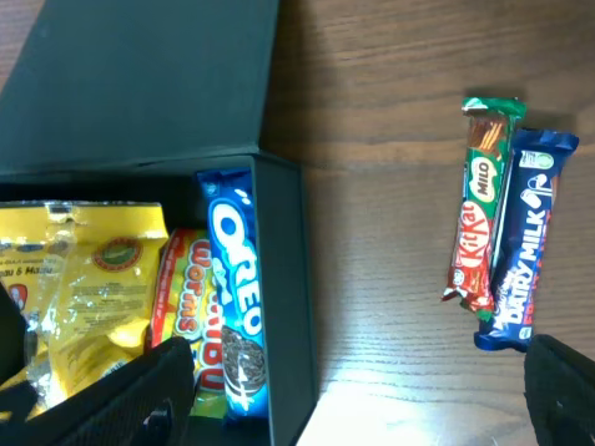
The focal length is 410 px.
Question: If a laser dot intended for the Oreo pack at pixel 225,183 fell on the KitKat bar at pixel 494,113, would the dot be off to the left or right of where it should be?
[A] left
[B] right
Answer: B

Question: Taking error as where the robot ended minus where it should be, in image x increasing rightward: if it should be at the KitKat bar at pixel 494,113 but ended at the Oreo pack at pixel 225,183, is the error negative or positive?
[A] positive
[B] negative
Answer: B

